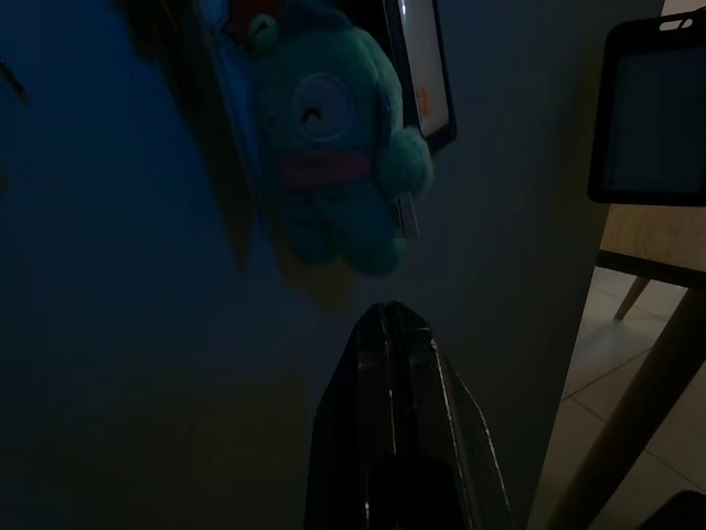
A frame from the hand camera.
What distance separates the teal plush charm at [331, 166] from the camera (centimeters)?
16.7 cm
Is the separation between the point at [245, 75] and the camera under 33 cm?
Yes
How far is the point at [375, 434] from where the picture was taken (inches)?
2.8 in
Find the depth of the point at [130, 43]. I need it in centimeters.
15.6 cm
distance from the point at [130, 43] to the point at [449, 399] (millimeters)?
160 mm
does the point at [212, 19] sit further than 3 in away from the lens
Yes
